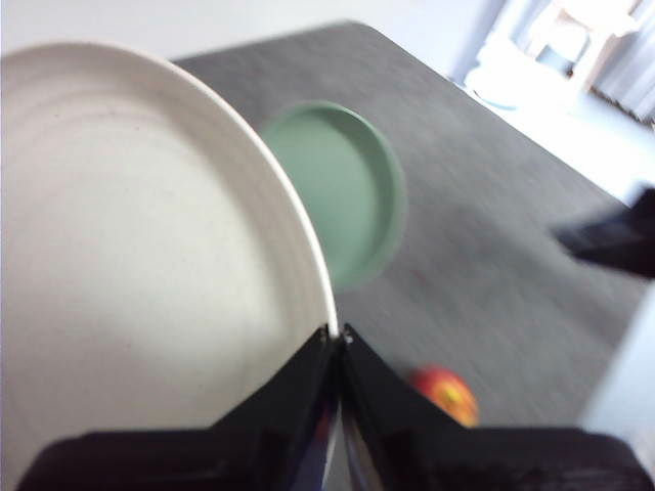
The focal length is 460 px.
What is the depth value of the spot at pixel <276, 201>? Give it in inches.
6

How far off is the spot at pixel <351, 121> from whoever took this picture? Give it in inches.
18

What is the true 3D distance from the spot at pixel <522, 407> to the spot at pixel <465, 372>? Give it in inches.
3

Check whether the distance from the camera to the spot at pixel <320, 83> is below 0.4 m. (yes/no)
no

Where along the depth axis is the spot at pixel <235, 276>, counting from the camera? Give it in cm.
16

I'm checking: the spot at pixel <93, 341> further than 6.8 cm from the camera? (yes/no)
yes

